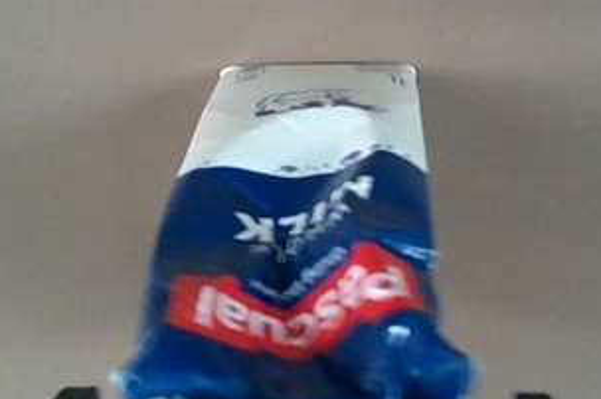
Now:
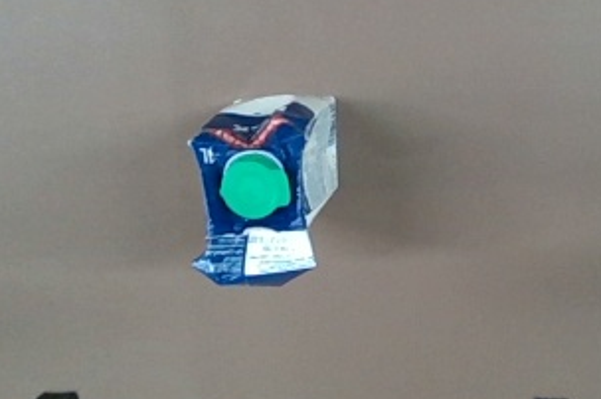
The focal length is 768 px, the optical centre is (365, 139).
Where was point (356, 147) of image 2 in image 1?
[448, 158]
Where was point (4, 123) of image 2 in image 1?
out of view
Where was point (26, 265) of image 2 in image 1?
out of view
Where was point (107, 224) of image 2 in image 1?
out of view
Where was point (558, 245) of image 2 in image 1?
out of view
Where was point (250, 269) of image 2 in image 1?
out of view
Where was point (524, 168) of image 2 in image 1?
out of view
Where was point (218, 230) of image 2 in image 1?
out of view
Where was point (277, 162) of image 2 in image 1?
out of view
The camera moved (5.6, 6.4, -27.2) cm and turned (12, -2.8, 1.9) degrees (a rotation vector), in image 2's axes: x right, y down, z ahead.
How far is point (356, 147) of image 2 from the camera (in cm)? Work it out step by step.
In image 1: (448, 158)
Lens distortion: small
Corrected for the turn = (448, 158) rotated by (-12, 2.8, -1.9) degrees = (492, 319)
Disparity in y = 319 - 147 = 172 px
Pixels from centre = 319 - 139 = 180 px
Depth = (focal length × move down - pixels from centre × move ahead) / disparity = (768 × 6.4 - 180 × (-27.2)) / 172 = (4915.2 - (-4896)) / 172 = 9811.2 / 172 = 57.0 cm
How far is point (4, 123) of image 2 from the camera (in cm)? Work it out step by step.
In image 1: out of view, so can't triangulate
Depth ≈ 57.1 cm
